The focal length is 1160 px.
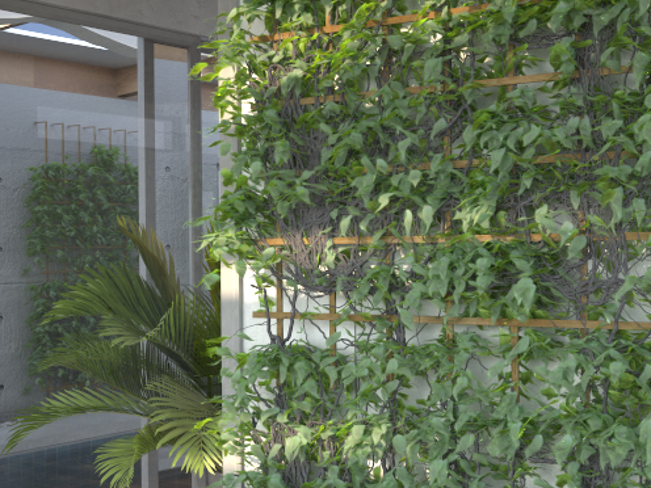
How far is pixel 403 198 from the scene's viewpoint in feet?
10.8

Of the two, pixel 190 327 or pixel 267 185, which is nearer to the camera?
pixel 267 185

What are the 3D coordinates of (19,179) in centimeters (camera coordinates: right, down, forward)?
(-118, -25, 452)

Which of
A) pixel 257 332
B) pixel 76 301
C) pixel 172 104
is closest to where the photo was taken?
pixel 257 332

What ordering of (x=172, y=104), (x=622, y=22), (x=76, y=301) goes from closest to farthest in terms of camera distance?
(x=622, y=22)
(x=172, y=104)
(x=76, y=301)

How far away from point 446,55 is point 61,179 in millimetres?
1788

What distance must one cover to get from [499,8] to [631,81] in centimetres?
40

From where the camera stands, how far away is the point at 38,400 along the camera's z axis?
14.6ft

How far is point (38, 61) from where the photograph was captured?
175 inches

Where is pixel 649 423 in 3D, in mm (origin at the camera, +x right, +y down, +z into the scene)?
(792, 438, 2832)

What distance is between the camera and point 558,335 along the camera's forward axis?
9.92 ft

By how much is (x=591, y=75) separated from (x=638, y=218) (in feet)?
1.29

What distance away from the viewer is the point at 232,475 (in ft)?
11.8

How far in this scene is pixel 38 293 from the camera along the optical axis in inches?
175

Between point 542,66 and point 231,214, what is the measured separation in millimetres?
1056

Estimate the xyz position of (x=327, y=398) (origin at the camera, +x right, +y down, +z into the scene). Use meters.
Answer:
(0.01, 0.45, 3.40)

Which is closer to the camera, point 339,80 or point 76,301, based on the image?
point 339,80

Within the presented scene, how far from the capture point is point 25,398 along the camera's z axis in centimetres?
450

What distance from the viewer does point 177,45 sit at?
403 cm

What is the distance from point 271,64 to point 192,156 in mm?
570

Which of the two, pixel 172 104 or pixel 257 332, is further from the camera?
pixel 172 104

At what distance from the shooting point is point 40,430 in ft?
14.6

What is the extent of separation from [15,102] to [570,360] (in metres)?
2.56
